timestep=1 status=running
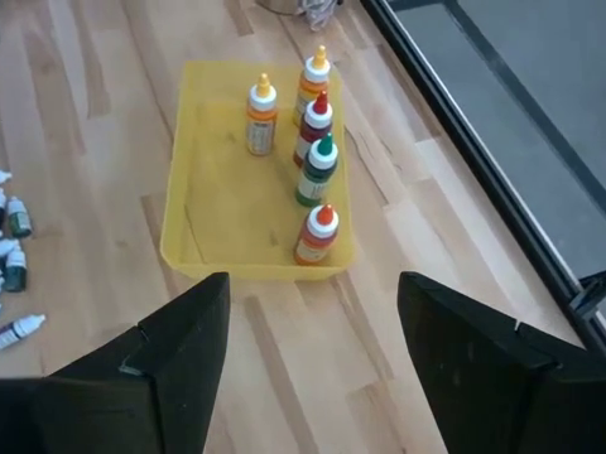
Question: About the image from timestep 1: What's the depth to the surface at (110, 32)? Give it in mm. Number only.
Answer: 557

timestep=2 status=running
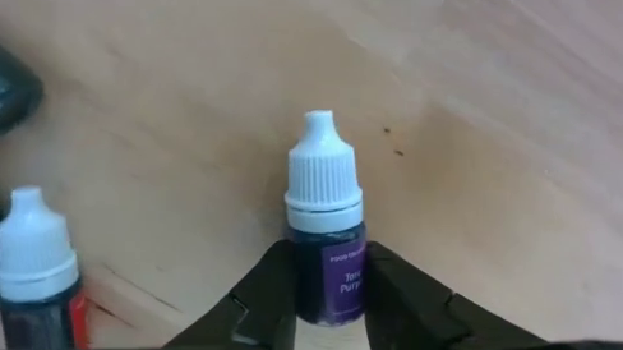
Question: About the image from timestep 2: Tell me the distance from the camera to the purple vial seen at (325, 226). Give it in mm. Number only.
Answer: 87

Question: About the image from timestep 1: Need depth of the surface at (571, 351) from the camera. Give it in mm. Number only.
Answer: 70

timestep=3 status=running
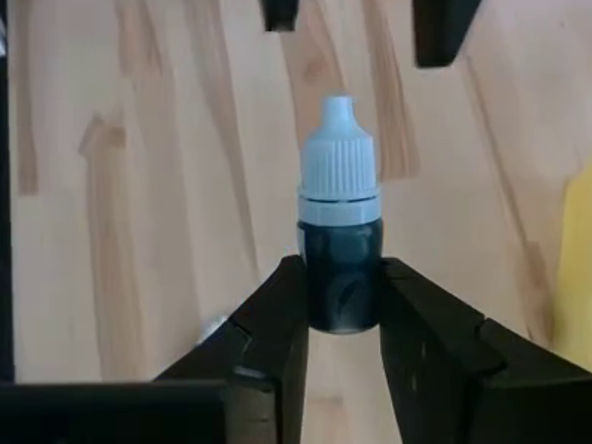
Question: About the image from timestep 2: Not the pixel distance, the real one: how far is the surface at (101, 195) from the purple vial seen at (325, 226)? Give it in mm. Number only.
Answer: 59

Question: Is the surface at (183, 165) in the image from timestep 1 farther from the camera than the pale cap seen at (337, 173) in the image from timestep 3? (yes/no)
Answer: yes

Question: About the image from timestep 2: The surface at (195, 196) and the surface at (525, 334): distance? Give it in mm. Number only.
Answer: 77

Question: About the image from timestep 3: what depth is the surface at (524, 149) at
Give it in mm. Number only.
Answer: 350

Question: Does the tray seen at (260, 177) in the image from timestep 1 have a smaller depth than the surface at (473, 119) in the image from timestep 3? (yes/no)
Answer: no

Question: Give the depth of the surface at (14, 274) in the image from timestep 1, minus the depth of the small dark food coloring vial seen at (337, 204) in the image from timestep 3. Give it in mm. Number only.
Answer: 301

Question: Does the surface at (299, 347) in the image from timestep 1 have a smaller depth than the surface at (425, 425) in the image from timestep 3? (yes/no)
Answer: no

